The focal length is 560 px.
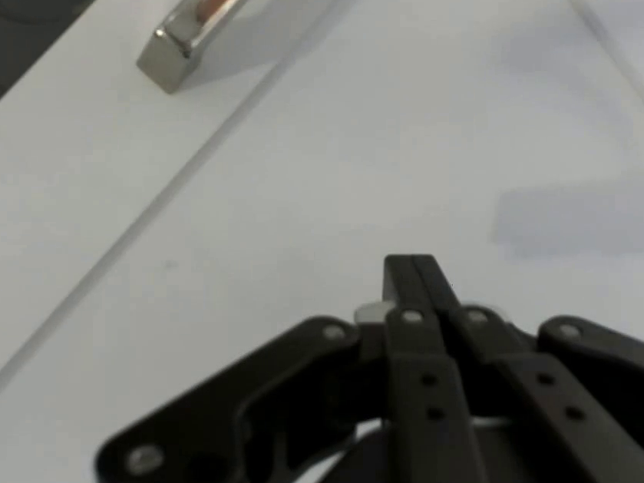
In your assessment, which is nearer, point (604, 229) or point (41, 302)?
point (41, 302)

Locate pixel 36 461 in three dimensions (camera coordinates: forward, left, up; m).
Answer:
(0.207, 0.106, -0.081)

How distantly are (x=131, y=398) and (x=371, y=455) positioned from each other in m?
0.153

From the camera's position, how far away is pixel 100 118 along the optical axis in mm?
195

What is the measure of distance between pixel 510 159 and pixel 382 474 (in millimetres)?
201

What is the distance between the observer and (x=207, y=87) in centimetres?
20.5

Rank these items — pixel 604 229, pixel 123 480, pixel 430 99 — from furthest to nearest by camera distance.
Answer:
1. pixel 604 229
2. pixel 430 99
3. pixel 123 480

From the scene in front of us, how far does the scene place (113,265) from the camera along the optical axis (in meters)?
0.206

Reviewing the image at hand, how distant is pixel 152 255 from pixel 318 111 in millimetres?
86

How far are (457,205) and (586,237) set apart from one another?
0.243 ft

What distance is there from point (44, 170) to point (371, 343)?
0.134 m

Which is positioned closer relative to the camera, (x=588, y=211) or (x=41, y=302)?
(x=41, y=302)

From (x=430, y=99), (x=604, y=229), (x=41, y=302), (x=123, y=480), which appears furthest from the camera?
(x=604, y=229)

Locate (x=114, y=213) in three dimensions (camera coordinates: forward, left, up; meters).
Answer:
(0.202, 0.075, 0.010)

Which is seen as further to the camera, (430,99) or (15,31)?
(15,31)

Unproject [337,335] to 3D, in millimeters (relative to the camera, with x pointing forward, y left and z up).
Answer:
(118, -3, -20)

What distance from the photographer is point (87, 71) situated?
192mm

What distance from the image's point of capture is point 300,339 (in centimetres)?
11.7

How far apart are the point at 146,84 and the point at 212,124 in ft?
0.088

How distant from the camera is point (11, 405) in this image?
0.662 ft

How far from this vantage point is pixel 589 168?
27.1 cm

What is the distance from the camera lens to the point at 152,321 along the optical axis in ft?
0.704

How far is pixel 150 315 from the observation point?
21.4 centimetres
